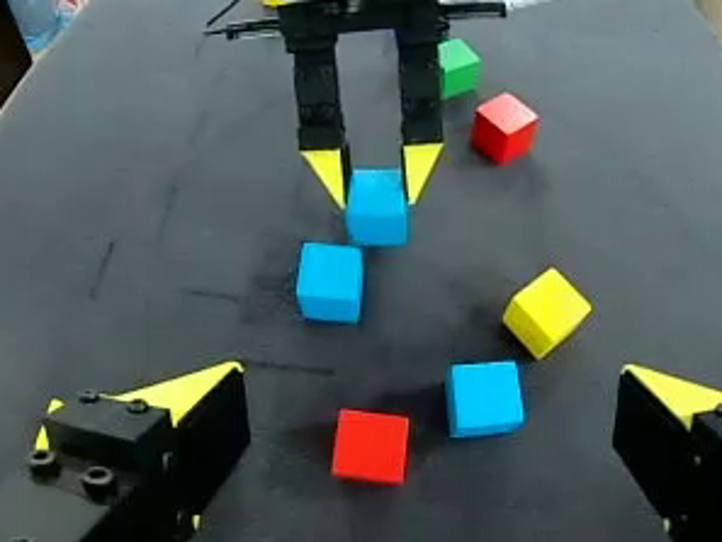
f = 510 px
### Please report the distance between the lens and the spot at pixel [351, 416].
22.3 centimetres.

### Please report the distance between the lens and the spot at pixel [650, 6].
42.7 centimetres.

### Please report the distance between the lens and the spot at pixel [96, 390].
25.8 centimetres.

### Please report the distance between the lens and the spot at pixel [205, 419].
9.6 centimetres.

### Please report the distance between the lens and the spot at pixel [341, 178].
26.5 centimetres.

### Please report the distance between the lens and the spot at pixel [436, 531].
22.1 centimetres.

